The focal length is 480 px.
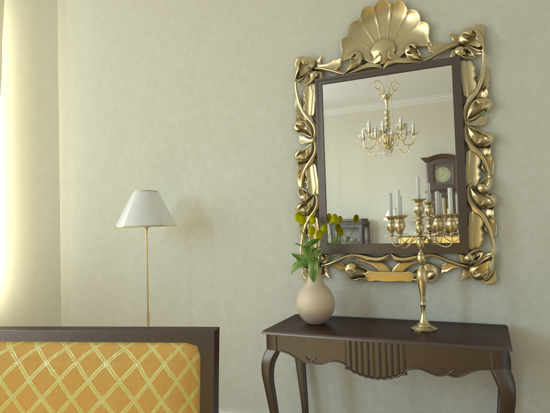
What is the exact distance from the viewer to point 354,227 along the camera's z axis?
274cm

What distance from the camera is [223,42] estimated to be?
3187 millimetres

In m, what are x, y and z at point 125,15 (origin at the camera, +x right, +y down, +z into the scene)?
(-1.11, -1.41, 3.53)

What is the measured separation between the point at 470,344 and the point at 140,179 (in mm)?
2420

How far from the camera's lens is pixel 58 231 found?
148 inches

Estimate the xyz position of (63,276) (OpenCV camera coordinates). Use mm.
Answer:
(-1654, 544, 3726)

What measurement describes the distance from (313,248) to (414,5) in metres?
1.50

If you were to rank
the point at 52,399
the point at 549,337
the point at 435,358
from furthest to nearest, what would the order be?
the point at 549,337, the point at 435,358, the point at 52,399

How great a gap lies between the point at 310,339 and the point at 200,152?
5.00 ft

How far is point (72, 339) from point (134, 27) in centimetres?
297

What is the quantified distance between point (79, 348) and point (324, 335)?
146 centimetres

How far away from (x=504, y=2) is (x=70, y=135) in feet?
10.2

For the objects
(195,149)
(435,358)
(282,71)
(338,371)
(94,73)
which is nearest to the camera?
(435,358)

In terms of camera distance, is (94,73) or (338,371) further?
(94,73)

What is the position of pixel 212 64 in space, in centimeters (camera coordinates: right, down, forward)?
(-42, -96, 322)

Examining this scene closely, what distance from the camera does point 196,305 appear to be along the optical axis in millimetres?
3223

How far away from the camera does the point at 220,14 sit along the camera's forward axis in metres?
3.20

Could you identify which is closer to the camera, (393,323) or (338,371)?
(393,323)

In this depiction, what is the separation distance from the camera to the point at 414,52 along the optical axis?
2664 millimetres

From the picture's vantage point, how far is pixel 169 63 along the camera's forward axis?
3.36 metres

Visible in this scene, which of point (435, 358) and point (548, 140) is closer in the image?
point (435, 358)

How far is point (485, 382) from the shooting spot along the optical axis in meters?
2.49

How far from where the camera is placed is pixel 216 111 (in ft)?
10.5
